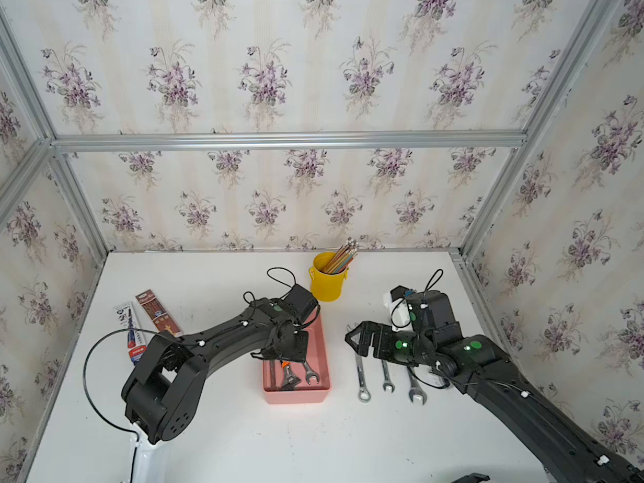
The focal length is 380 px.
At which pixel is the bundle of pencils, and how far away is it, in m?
(346, 251), 1.010 m
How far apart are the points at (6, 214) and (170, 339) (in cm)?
50.4
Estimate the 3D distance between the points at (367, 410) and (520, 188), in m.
0.724
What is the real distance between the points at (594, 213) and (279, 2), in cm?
78.8
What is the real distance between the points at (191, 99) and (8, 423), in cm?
83.6
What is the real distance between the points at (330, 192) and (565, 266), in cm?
60.5
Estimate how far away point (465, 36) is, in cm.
82.3
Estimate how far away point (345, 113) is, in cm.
94.9
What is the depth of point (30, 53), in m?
0.819
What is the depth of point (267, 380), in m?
0.938
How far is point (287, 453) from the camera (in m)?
0.844
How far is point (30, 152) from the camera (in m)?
0.888
